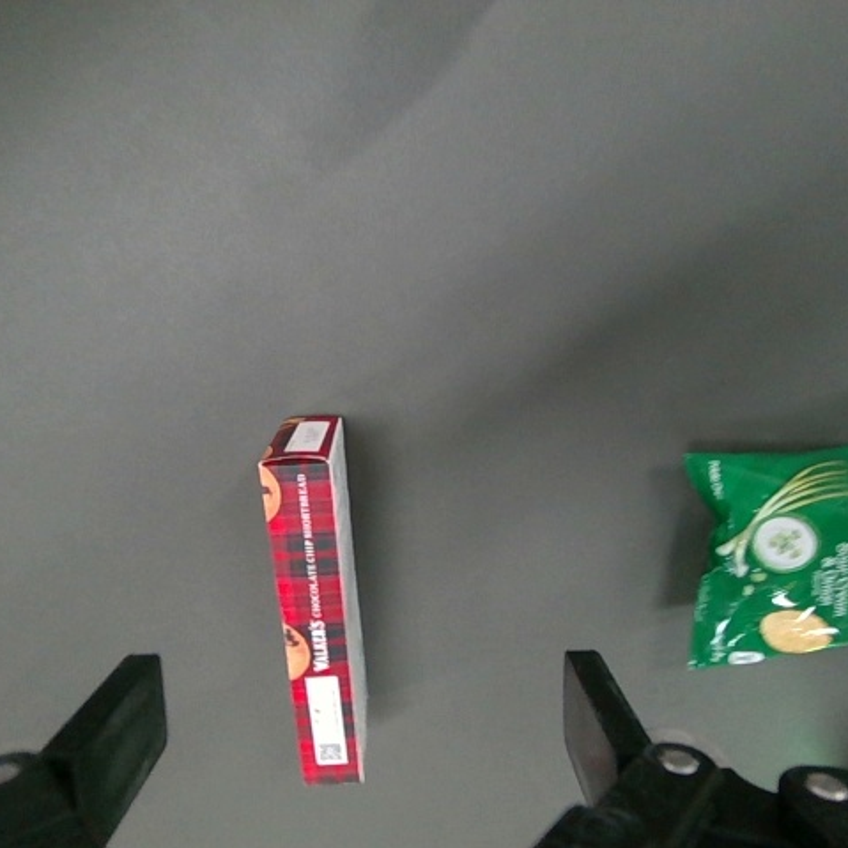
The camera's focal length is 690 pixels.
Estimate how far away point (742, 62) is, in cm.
39.2
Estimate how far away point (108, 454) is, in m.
0.47
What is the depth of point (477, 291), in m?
0.43
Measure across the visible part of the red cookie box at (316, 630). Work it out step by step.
Physical span ~ 24.4 cm
Endpoints: (298, 416), (330, 783)
Span in the image = sqrt((330 - 298)**2 + (783 - 416)**2) = 368 px
